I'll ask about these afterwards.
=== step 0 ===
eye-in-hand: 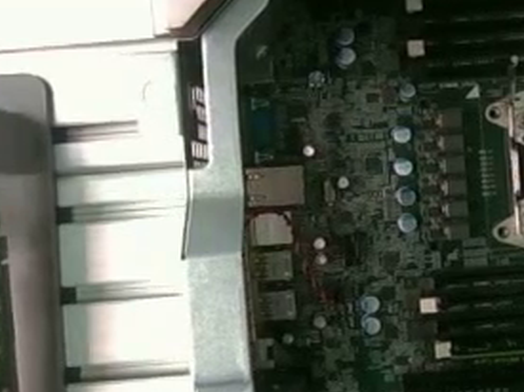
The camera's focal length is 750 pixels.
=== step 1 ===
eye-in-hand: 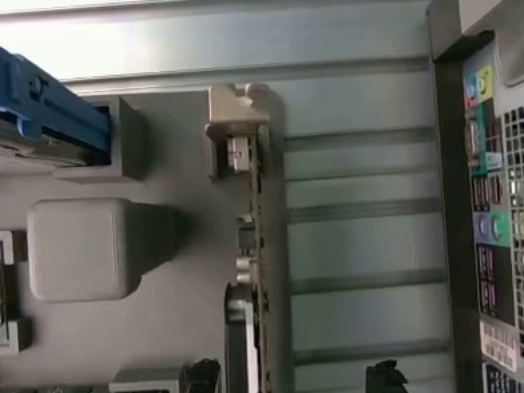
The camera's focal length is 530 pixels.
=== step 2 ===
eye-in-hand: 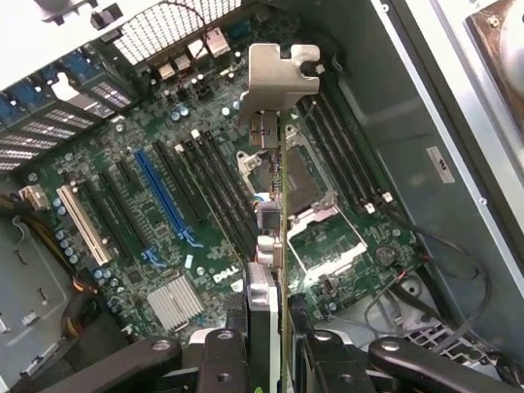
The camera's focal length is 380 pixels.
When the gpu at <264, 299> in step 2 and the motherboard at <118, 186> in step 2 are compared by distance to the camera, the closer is the gpu.
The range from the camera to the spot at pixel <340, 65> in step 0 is 346 mm.
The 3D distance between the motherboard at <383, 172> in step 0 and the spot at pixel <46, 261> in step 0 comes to 170 mm.
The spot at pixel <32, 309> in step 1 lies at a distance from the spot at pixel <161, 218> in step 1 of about 96 mm.
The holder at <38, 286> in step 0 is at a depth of 382 mm.
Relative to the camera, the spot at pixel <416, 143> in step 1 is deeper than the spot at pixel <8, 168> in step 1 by 40 mm.
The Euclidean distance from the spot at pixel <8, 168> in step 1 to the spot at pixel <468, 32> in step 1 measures 223 mm.
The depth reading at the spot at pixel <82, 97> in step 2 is 286 mm.
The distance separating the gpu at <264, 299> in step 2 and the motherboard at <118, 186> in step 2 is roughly 283 mm.
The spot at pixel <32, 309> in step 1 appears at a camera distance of 283 mm.
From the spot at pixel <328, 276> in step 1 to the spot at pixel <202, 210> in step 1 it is 78 mm.
